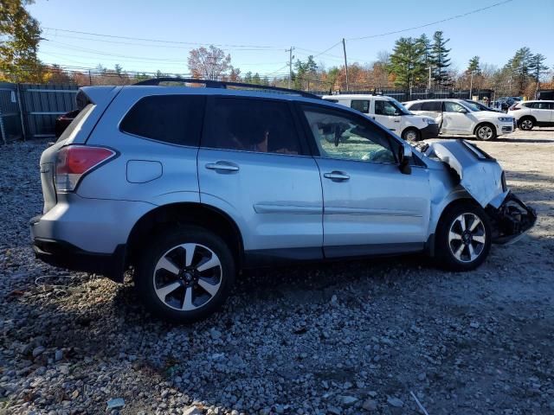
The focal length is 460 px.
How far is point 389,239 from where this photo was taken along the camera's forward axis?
14.0 feet

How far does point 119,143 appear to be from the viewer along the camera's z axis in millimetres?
3342

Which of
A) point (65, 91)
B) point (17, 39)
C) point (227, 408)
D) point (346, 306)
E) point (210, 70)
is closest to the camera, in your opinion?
point (227, 408)

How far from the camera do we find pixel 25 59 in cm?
3275

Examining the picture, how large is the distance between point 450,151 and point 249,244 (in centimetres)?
248

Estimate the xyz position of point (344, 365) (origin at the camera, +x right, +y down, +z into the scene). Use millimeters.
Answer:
(456, 1073, 3123)

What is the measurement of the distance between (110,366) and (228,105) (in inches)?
85.2

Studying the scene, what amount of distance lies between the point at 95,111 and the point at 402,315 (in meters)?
2.92

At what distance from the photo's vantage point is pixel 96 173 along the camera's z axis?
10.7 ft

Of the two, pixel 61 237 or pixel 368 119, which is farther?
pixel 368 119

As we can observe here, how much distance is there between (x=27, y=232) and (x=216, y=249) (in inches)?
148

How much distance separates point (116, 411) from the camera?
2.64 metres

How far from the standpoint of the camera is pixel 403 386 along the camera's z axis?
2.88 meters

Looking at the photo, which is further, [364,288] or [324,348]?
[364,288]

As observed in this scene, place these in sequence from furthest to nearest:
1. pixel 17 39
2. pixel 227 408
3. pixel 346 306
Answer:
pixel 17 39
pixel 346 306
pixel 227 408

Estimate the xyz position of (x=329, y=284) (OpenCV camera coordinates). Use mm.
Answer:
(504, 745, 4426)

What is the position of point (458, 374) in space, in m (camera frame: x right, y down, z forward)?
(1.18, 1.09, 2.99)

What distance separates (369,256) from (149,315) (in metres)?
2.00

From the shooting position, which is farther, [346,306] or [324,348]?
[346,306]

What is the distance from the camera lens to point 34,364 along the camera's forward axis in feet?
10.1

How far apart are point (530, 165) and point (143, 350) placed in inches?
478

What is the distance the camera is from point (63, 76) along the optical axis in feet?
147

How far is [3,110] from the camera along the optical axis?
1591 cm
